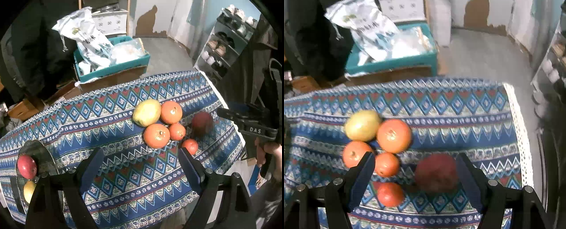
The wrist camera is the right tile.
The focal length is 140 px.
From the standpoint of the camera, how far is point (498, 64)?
3.153ft

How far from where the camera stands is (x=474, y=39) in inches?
46.22

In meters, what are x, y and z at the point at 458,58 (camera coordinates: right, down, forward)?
(0.266, -0.437, 0.993)

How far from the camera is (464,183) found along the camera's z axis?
91 mm

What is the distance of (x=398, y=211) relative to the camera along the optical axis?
20.2cm

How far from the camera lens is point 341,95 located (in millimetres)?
331

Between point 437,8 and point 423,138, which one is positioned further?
point 437,8

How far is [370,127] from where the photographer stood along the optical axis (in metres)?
0.25

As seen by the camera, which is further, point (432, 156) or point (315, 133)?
point (315, 133)

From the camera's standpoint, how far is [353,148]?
0.23m

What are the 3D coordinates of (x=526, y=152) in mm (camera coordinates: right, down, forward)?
(216, 76, 223)

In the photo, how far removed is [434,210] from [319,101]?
1.374 ft

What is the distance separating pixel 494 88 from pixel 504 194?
0.983 ft

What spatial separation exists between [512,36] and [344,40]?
171.8cm

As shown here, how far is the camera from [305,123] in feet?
0.93

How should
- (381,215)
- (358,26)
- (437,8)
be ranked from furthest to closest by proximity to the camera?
(437,8) → (358,26) → (381,215)

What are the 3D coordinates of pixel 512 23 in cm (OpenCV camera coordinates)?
(105.7, -107.1, 108.8)

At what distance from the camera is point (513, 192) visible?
0.06 metres

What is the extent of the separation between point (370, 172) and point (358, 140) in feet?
0.58

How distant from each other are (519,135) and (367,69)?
51.4 centimetres

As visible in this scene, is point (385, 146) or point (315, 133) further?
point (315, 133)

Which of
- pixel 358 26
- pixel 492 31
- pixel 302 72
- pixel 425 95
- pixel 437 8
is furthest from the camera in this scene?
pixel 492 31

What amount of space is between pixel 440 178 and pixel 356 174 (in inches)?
5.75
